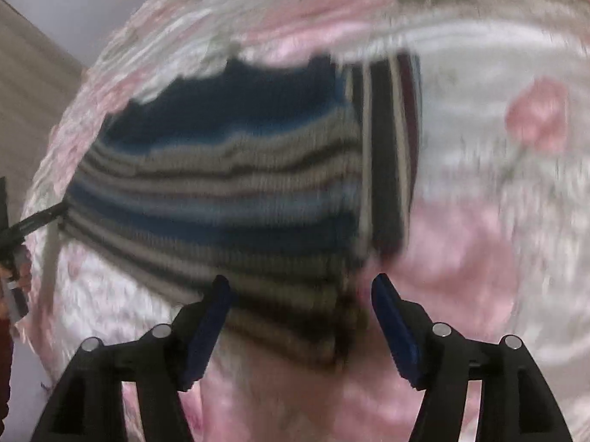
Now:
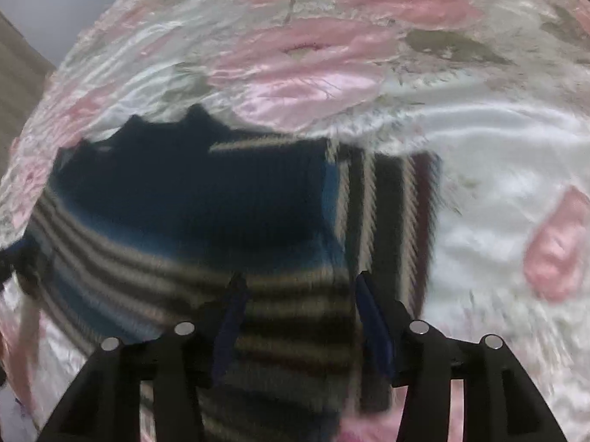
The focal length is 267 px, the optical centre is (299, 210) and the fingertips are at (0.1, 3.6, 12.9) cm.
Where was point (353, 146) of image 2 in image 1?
[354, 64]
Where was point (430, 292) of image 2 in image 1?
[423, 141]
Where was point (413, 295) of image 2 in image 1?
[408, 149]
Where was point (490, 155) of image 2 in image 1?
[466, 57]
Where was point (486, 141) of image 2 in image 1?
[462, 49]
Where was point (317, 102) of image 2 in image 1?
[328, 44]
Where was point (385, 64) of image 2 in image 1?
[379, 15]
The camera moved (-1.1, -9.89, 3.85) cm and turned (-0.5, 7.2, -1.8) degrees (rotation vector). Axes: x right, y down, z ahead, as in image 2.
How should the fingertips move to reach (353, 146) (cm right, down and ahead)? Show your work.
In image 1: (354, 64)
Lens distortion: too large to triangulate
Depth by eye ≈ 20.1 cm
Right of the camera ≈ 4.2 cm
Down from the camera ≈ -4.9 cm
From the fingertips = (right, down, depth) - fingertips = (4.2, -4.9, 20.1) - (0.1, 3.6, 12.9) = (4.1, -8.5, 7.2) cm
Would the fingertips close on that exact spot? no
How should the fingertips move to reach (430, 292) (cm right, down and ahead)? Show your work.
In image 1: (423, 141)
Lens distortion: too large to triangulate
Depth by eye ≈ 15.0 cm
Right of the camera ≈ 8.3 cm
Down from the camera ≈ 5.3 cm
From the fingertips = (right, down, depth) - fingertips = (8.3, 5.3, 15.0) - (0.1, 3.6, 12.9) = (8.2, 1.7, 2.1) cm
Would the fingertips close on that exact spot? no
